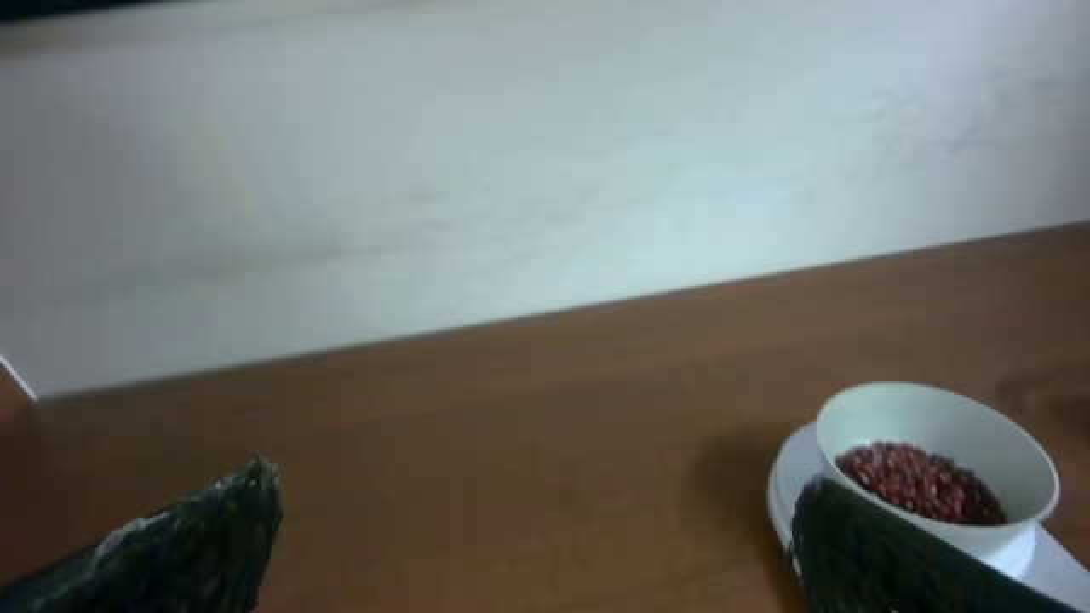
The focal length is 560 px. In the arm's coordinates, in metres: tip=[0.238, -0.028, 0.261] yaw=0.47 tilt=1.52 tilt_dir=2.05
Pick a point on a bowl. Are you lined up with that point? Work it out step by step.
Bowl: pixel (910, 414)
Going straight down, the gripper lands: below the picture
Error right in the picture: about 0.228 m
Error up in the picture: about 0.230 m
Picture right, in the arm's axes = (cos(yaw), sin(yaw)) = (cos(0.47), sin(0.47)) = (0.892, 0.453)
Picture up, in the arm's axes = (-sin(yaw), cos(yaw)) = (-0.453, 0.892)
Move = error right * picture right + error up * picture up = 0.228 * (0.892, 0.453) + 0.230 * (-0.453, 0.892) = (0.099, 0.308) m
Target = tip + move = (0.238, -0.028) + (0.099, 0.308) = (0.337, 0.280) m
Length of the move = sqrt(0.099^2 + 0.308^2) = 0.324 m
Lined up (within 0.02 m)? 0.324 >= 0.02, so no
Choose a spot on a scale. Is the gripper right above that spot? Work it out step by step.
Scale: pixel (1034, 561)
Going straight down, the gripper lands: below the picture
Error right in the picture: about 0.261 m
Error up in the picture: about 0.145 m
Picture right, in the arm's axes = (cos(yaw), sin(yaw)) = (cos(0.47), sin(0.47)) = (0.892, 0.453)
Picture up, in the arm's axes = (-sin(yaw), cos(yaw)) = (-0.453, 0.892)
Move = error right * picture right + error up * picture up = 0.261 * (0.892, 0.453) + 0.145 * (-0.453, 0.892) = (0.167, 0.248) m
Target = tip + move = (0.238, -0.028) + (0.167, 0.248) = (0.405, 0.220) m
Length of the move = sqrt(0.167^2 + 0.248^2) = 0.299 m
Lined up (within 0.02 m)? 0.299 >= 0.02, so no
